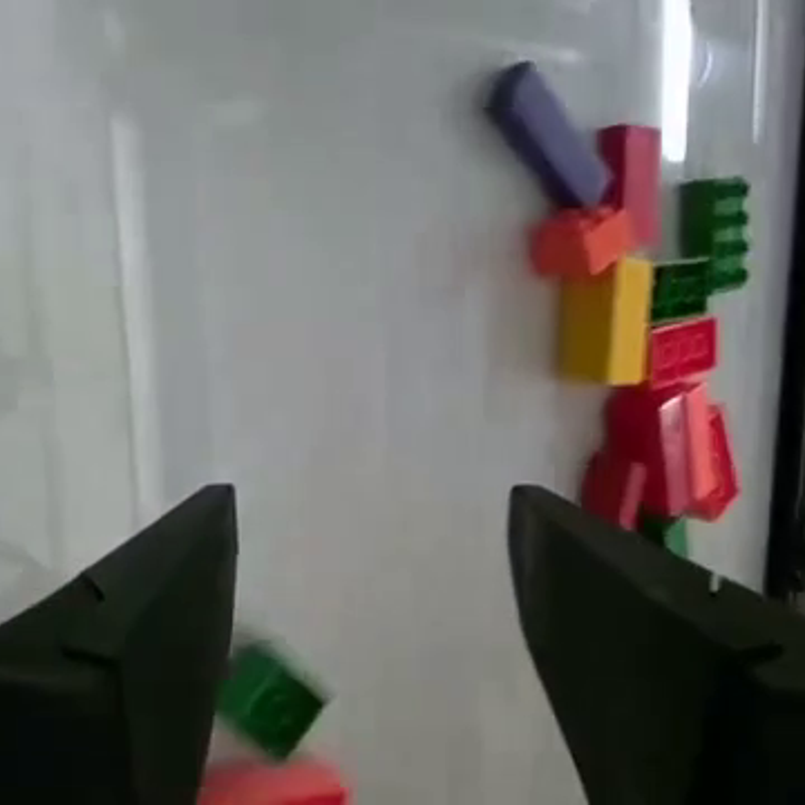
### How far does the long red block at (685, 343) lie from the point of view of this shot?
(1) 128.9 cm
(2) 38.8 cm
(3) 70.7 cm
2

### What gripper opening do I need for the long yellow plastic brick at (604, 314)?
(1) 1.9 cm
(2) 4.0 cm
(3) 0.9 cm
2

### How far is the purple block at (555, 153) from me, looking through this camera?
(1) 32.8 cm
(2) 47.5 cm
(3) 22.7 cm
1

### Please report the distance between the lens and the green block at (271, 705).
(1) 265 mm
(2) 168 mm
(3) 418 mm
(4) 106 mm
1

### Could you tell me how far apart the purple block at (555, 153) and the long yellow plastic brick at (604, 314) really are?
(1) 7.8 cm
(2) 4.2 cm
1

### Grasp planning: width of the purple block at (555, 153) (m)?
0.027 m.

